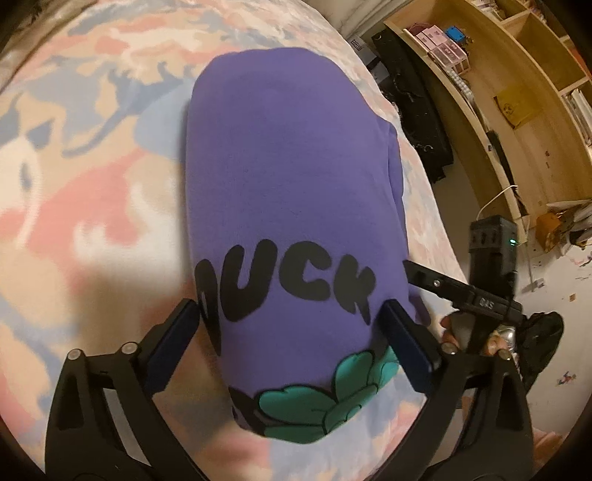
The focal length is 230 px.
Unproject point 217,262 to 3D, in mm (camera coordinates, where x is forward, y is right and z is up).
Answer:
(101, -34, -14)

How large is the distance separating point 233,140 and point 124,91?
0.485 feet

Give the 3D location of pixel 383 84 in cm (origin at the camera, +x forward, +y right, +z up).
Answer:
(101.3, 51.9, 84.1)

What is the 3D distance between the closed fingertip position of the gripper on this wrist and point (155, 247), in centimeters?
9.6

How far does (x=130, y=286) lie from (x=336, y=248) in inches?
5.01

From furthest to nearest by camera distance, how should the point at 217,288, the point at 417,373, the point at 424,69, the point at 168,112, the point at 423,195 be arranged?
the point at 424,69 > the point at 423,195 > the point at 168,112 > the point at 217,288 > the point at 417,373

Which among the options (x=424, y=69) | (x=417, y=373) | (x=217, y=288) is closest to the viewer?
(x=417, y=373)

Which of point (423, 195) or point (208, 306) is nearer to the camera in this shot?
point (208, 306)

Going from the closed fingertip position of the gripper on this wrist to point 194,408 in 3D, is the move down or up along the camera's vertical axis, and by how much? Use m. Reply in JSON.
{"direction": "down", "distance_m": 0.082}

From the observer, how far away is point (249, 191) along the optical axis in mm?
106

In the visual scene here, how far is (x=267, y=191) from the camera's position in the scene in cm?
10.6

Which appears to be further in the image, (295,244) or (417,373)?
(295,244)

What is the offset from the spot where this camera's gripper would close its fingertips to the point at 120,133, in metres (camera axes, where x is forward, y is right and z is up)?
(0.001, -0.137, 0.115)

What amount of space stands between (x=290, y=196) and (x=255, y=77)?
0.088m

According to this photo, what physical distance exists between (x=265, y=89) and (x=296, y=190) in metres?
0.071

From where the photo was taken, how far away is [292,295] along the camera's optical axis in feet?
0.307

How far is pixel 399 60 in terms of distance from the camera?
0.880m

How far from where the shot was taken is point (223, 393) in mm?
125

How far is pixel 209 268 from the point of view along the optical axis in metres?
0.103

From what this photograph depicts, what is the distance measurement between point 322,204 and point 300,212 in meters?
0.012

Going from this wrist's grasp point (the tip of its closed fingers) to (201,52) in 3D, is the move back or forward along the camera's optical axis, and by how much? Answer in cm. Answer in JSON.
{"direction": "forward", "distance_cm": 8.0}

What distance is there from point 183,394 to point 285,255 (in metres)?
0.118

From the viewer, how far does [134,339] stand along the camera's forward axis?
0.345 feet

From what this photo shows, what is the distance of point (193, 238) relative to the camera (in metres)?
0.113

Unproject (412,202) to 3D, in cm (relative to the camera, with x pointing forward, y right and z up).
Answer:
(44.9, 26.5, 6.8)

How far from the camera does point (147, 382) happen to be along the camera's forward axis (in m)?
0.053

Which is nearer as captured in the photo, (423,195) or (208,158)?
(208,158)
